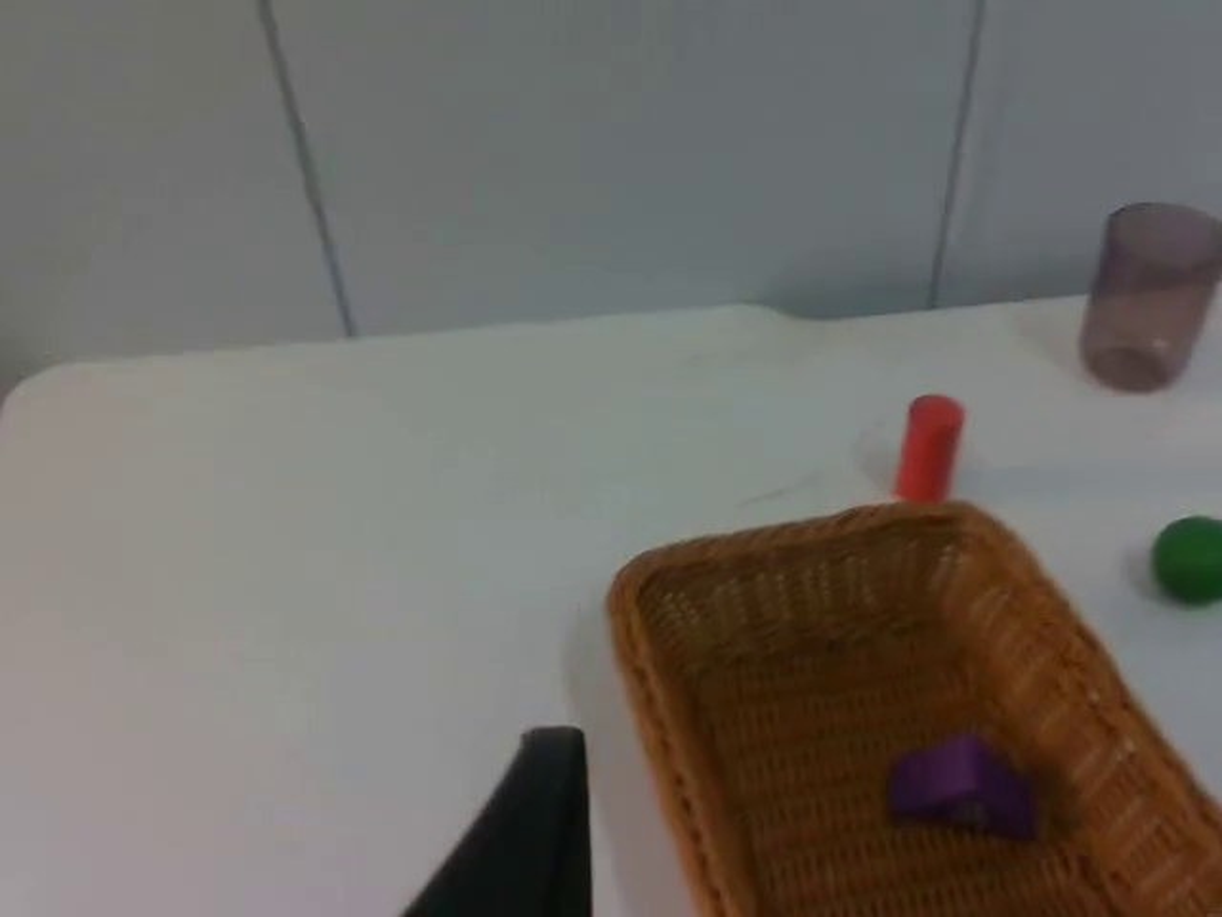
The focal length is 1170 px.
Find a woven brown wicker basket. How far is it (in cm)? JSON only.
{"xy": [802, 547], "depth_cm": 56.4}
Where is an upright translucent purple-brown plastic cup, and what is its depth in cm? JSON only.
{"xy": [1152, 298], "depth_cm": 68.5}
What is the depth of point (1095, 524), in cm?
65.2
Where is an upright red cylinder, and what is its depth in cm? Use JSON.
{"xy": [930, 446], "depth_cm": 63.8}
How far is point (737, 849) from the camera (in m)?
0.497
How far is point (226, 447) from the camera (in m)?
0.727
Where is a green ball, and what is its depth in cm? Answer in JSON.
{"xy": [1188, 558], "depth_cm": 58.8}
